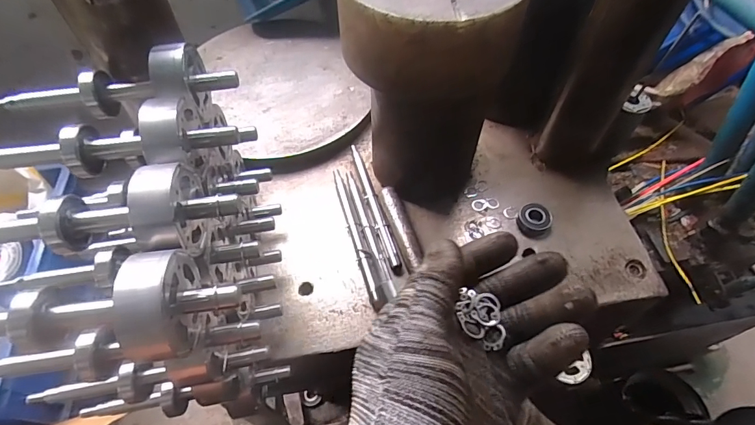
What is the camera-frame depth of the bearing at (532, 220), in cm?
44.1
